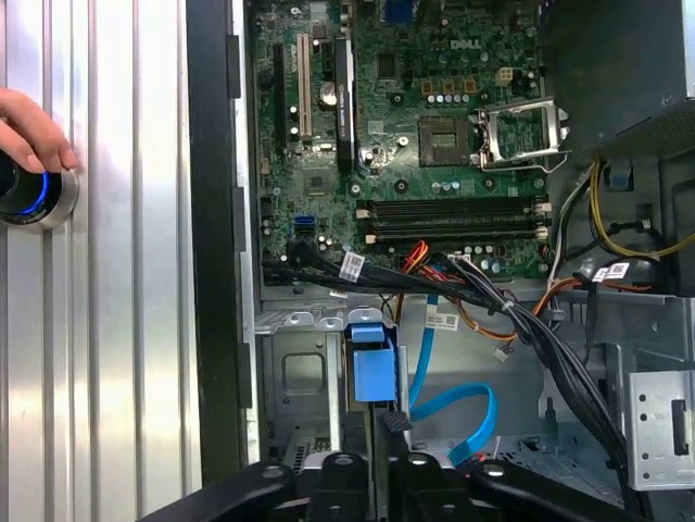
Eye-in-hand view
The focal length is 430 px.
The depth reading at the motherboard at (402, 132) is fourteen inches.
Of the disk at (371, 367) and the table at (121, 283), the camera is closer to the disk.
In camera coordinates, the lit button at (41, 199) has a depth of fourteen inches.
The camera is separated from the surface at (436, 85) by fourteen inches.
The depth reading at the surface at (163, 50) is fifteen inches.
